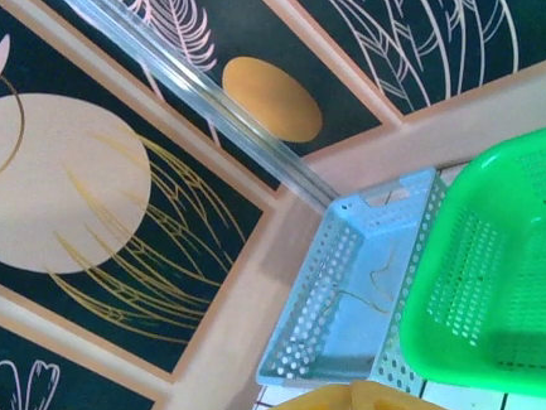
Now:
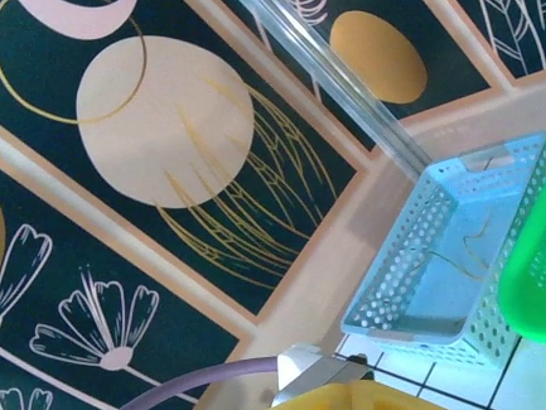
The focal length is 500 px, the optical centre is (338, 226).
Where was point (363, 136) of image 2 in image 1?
[267, 177]
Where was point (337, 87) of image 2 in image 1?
[235, 131]
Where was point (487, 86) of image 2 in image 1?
[379, 123]
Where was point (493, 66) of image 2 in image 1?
[382, 104]
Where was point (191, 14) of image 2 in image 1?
[71, 68]
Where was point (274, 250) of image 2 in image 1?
[184, 302]
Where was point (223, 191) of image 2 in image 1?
[124, 248]
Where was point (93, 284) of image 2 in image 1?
out of view
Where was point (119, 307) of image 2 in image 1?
[13, 388]
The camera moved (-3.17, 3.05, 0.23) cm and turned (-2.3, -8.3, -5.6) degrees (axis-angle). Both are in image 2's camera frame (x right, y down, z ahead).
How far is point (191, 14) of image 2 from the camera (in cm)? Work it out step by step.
Match in image 1: (71, 68)
Lens distortion: small
Corrected for the turn = (71, 68) rotated by (2.3, 8.3, 5.6) degrees = (171, 35)
Shift in y = 35 - 14 = 21 px
Pixels from centre = 35 - 226 = -191 px
Depth = (focal length × move down - pixels from centre × move ahead) / shift = (500 × 3.05 - (-191) × 0.23) / 21 = (1525 - (-43.93)) / 21 = 1568.93 / 21 = 74.7 cm
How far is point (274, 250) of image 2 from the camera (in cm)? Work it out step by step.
Match in image 1: (184, 302)
Lens distortion: small
Corrected for the turn = (184, 302) rotated by (2.3, 8.3, 5.6) degrees = (255, 268)
Shift in x = 255 - 274 = -19 px
Pixels from centre = 255 - 338 = -83 px
Depth = (focal length × move right - pixels from centre × move ahead) / shift = (500 × (-3.17) - (-83) × 0.23) / (-19) = (-1585 - (-19.09)) / (-19) = -1565.91 / (-19) = 82.4 cm
